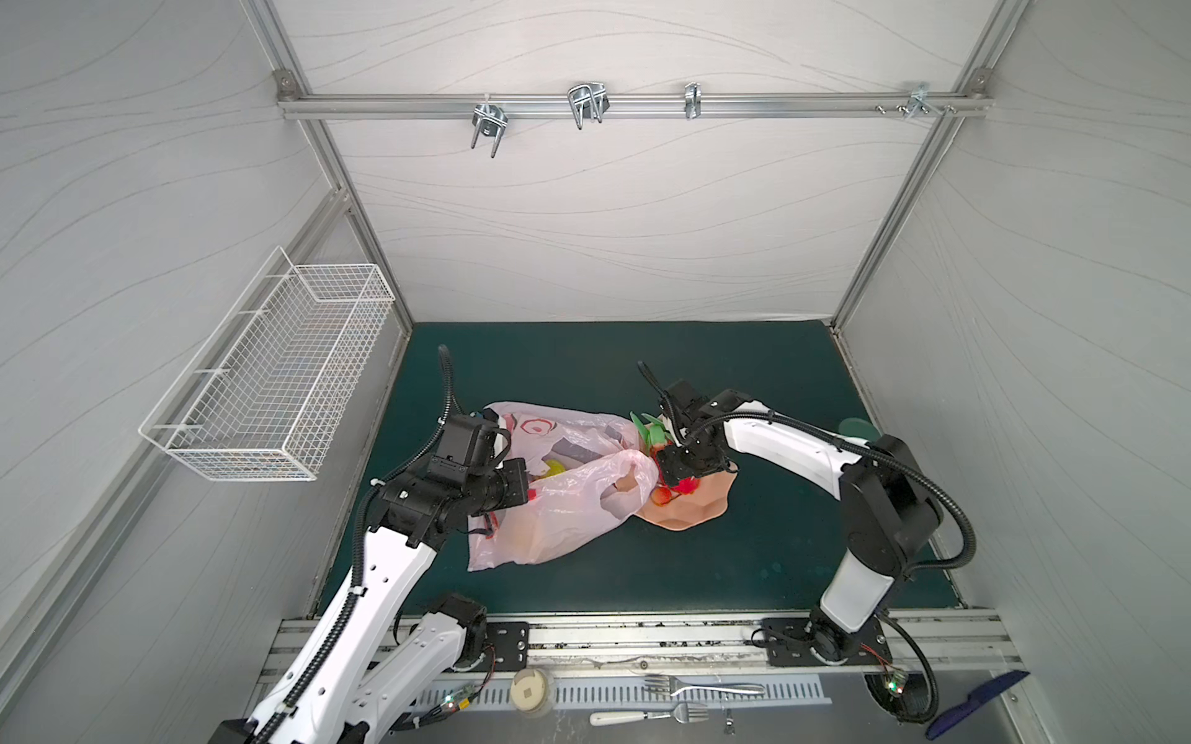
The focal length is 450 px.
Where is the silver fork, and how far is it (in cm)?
(674, 686), 69.9 cm
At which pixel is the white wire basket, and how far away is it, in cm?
(296, 347), 75.9 cm
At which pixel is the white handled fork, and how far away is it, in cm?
(685, 712), 69.9 cm
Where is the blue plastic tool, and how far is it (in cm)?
(933, 730), 68.6 cm
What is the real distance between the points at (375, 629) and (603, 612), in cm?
46.9
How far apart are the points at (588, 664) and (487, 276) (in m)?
0.877
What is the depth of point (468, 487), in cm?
56.2
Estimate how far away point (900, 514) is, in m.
0.491
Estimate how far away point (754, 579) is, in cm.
82.2
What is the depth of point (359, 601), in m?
0.426
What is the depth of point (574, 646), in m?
0.763
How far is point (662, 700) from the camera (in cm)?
71.1
